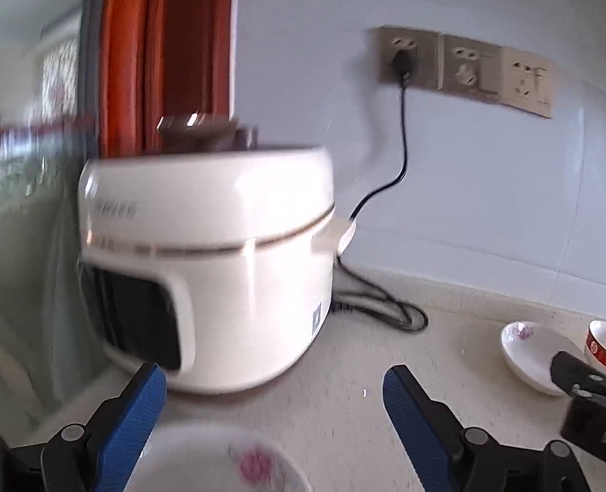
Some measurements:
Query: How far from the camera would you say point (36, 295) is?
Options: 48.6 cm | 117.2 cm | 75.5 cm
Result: 48.6 cm
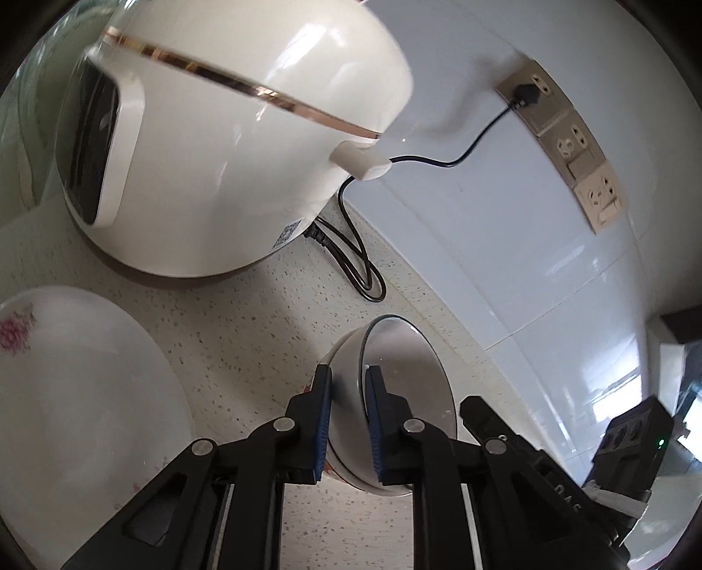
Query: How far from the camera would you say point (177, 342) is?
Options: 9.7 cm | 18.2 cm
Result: 18.2 cm
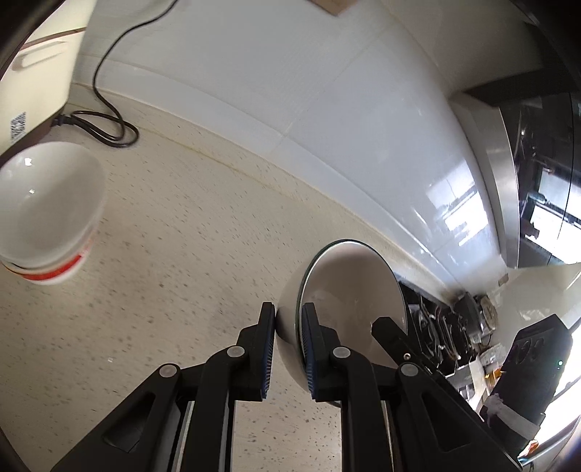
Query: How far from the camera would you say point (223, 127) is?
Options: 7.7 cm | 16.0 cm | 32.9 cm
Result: 32.9 cm
